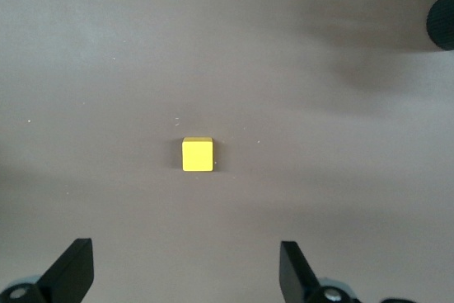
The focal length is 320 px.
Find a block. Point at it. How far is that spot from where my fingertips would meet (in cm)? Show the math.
Where the fingertips would meet: pixel (189, 248), depth ≈ 16.4 cm
Block: pixel (198, 158), depth ≈ 52.5 cm
Ahead = object depth − fingertip depth = 52.5 − 16.4 = 36.1 cm
Right of the fingertips ≈ -0.9 cm
Down from the fingertips ≈ -1.8 cm
Distance = √(ahead² + right² + down²) = √(36.1² + (-0.9)² + (-1.8)²) = 36.2 cm
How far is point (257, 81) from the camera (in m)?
0.557
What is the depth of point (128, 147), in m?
0.576
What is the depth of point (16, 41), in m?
0.549
